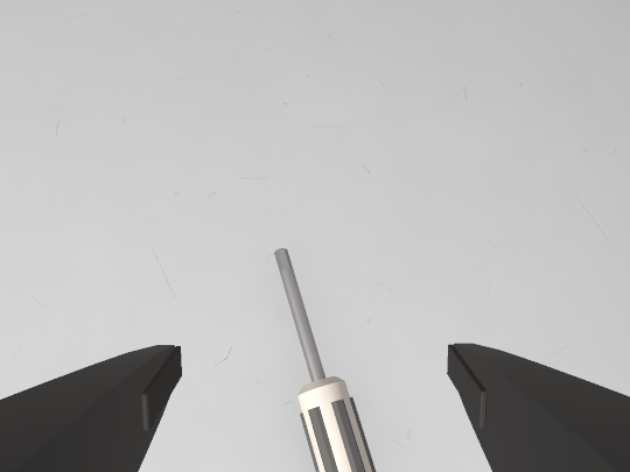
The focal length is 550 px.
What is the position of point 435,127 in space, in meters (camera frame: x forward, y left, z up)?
(0.295, -0.064, 0.058)

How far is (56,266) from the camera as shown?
255mm

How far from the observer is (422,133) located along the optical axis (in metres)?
0.293

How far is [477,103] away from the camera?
11.89 inches

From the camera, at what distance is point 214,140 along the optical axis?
0.931 ft

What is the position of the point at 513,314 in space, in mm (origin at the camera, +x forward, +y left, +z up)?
(259, -94, -37)

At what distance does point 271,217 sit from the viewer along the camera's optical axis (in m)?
0.270

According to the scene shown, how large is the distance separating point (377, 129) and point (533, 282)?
0.110 metres

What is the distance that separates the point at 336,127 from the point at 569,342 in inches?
6.10

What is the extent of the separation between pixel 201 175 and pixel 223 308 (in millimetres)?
69

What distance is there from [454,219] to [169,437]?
16.6 cm

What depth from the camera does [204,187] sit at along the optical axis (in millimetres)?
274

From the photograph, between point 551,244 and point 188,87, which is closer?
point 551,244

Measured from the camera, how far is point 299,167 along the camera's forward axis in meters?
0.281

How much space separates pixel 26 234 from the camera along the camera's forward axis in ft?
0.852

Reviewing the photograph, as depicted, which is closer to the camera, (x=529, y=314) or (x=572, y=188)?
(x=529, y=314)

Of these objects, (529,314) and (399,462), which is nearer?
(399,462)

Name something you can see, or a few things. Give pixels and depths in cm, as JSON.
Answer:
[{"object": "screwdriver", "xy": [329, 416], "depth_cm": 21.7}]
